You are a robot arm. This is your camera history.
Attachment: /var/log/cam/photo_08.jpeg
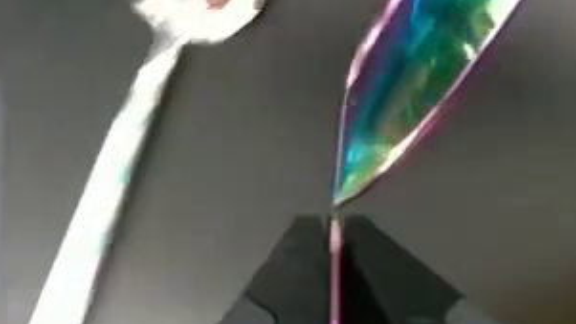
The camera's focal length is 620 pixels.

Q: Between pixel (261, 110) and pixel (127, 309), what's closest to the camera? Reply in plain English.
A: Pixel (261, 110).
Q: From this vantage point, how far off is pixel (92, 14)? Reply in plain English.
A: 8.2 inches, roughly.
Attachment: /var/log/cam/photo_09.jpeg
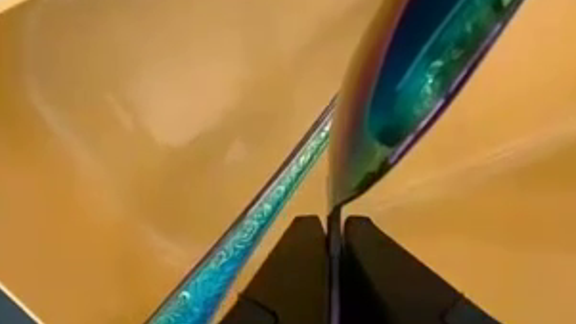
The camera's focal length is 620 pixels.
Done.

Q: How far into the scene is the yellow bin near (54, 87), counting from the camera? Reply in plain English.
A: Its depth is about 7.3 inches.
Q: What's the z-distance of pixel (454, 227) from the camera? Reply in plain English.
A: Roughly 8.2 inches from the viewpoint.
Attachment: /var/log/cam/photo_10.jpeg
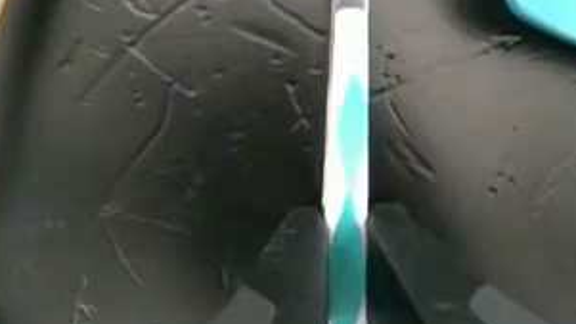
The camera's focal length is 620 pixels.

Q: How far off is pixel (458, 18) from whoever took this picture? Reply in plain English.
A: About 4.0 inches from the camera.
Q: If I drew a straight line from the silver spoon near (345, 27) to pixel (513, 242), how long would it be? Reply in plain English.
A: About 1.8 inches.
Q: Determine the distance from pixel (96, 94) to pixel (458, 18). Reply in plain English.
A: Close to 2.4 inches.
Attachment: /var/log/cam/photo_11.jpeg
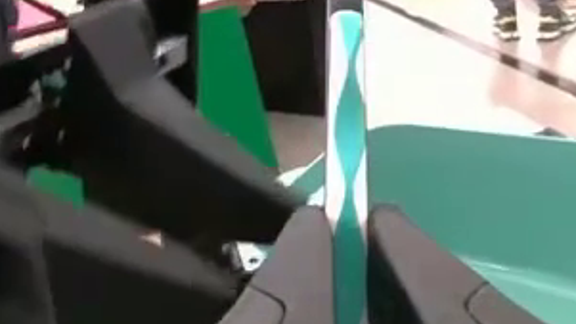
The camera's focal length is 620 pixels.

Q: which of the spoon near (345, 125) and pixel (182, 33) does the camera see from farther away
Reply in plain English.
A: Pixel (182, 33) is farther.
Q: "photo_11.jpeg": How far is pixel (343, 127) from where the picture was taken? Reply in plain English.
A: 4.0 inches or so.
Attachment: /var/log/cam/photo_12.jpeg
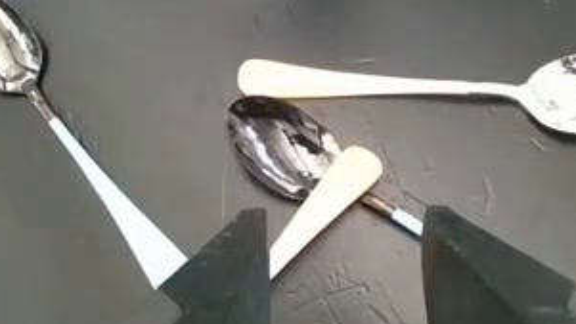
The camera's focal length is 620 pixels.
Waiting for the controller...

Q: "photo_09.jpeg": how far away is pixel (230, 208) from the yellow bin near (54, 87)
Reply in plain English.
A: I'd say 2.8 inches.
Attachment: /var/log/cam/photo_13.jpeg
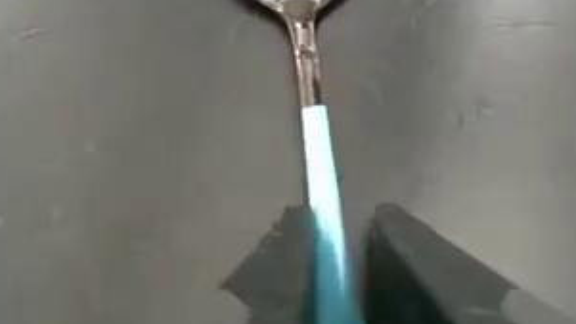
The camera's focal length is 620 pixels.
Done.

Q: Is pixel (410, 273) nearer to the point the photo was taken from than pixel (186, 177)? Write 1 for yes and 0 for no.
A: 1
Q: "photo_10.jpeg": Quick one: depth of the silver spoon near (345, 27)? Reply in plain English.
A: It's about 4.0 inches away.
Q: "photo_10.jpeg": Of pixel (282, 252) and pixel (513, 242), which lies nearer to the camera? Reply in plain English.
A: The closer one is pixel (282, 252).
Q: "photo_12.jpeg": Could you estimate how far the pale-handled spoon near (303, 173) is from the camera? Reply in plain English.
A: The camera is 9.8 inches from the pale-handled spoon near (303, 173).
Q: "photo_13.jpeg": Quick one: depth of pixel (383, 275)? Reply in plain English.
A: Pixel (383, 275) sits about 3.8 inches away.
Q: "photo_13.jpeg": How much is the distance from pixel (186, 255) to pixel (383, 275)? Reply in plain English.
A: About 1.5 inches, straight-line.
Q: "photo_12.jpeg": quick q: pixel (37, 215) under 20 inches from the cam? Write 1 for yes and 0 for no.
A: 1
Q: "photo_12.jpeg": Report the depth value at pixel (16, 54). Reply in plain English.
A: That's 10.8 inches.
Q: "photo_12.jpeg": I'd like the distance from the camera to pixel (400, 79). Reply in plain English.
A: It's 10.5 inches away.
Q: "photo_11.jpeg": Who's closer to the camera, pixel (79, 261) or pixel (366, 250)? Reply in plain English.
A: Pixel (366, 250) is in front.
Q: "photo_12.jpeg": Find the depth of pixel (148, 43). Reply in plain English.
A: Its depth is about 11.0 inches.
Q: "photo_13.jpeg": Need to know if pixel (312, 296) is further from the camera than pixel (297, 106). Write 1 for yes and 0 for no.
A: 0
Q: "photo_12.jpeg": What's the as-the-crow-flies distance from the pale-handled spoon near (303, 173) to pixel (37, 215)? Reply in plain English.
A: 4.5 inches
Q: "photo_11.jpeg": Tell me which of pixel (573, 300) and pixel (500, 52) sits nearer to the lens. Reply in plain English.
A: Going with pixel (573, 300).
